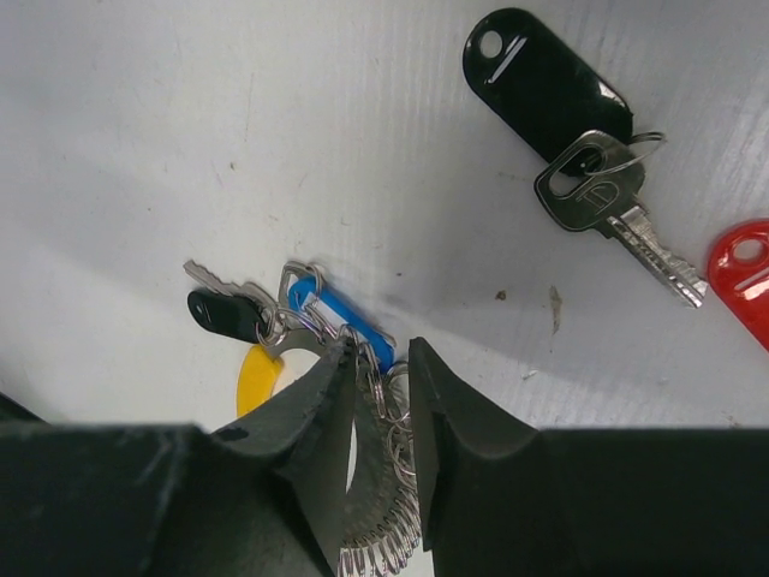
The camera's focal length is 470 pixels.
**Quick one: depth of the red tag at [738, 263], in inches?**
4

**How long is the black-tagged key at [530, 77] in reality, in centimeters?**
4

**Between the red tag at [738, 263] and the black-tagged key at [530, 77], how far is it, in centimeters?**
7

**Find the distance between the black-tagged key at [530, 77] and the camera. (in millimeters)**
116

